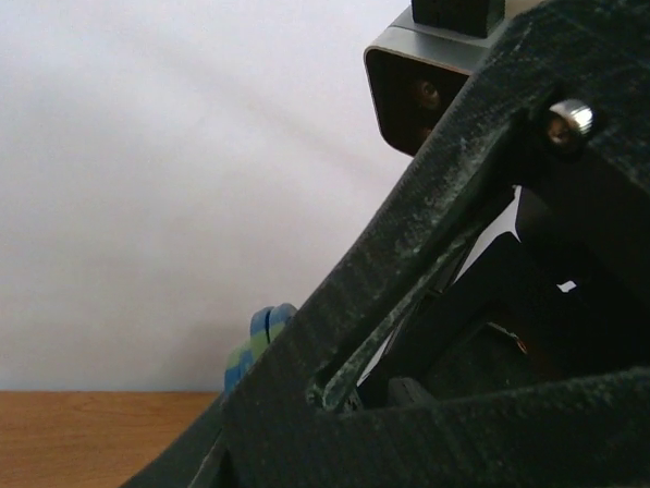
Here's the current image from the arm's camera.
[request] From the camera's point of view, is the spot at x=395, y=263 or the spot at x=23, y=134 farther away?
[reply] spot at x=23, y=134
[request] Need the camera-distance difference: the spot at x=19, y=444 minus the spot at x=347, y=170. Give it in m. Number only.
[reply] -0.178
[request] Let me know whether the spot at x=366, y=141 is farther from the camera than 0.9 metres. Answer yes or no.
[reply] No
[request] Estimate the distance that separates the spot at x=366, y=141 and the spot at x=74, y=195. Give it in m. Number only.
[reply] 0.292
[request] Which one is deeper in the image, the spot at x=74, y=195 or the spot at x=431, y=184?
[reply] spot at x=74, y=195
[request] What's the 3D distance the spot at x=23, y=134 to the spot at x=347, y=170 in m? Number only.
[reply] 0.298
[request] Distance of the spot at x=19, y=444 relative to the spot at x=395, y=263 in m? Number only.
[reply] 0.358
